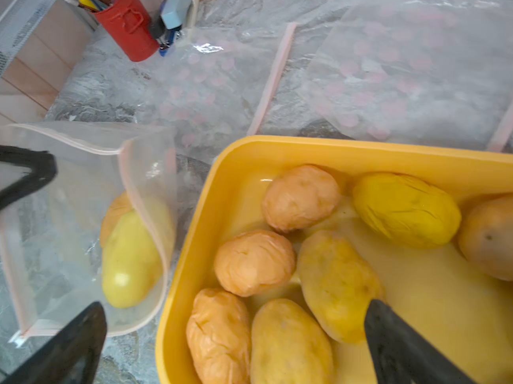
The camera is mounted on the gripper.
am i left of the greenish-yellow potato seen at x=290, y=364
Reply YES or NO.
YES.
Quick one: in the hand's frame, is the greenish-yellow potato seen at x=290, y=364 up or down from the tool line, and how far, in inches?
Down: 5.3 inches.
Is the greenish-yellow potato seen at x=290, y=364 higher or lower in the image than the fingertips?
Lower.
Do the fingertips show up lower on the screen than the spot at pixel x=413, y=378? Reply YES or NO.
NO.
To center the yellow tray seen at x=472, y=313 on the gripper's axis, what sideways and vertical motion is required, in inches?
Right: 8.0 inches; down: 4.8 inches.
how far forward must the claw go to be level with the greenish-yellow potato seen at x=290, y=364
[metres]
0.058 metres.
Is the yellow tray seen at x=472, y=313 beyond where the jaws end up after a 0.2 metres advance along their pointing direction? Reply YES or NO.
NO.
